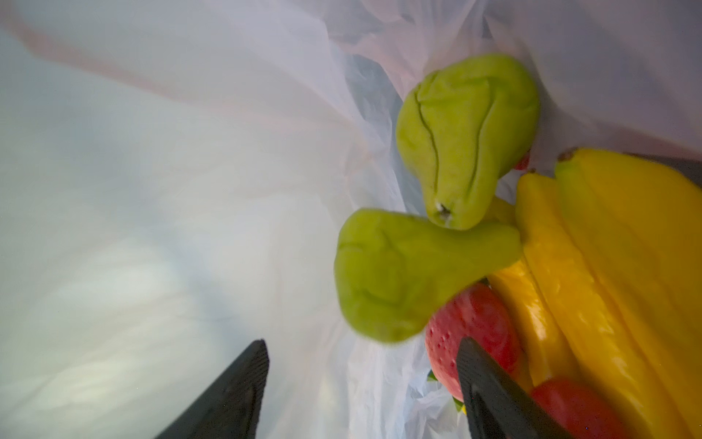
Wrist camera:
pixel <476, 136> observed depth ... 99 millimetres
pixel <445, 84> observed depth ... 108 millimetres
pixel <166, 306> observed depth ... 397 millimetres
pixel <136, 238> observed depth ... 385 millimetres
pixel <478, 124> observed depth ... 100 millimetres
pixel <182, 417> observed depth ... 63 millimetres
